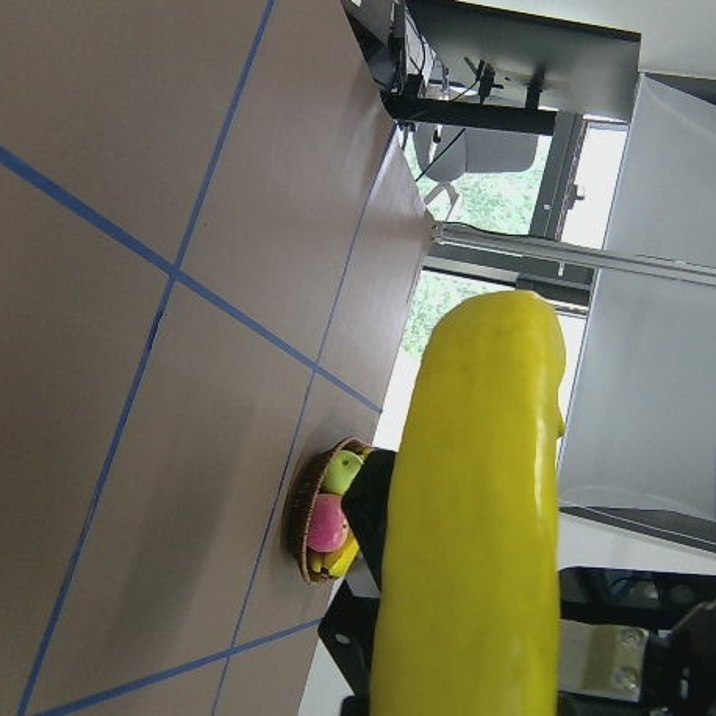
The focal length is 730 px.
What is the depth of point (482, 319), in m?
0.196
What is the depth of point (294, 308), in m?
0.930
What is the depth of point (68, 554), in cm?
60.4
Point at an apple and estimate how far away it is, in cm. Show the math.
Position in the image: (330, 527)
Edges: (328, 494), (328, 552)
Size in the image = 552 - 494 = 58 px
Actual size ≈ 8.3 cm
Distance from the camera = focal length × actual size / size in the image = 730 × 8.3 / 58 = 104.5 cm
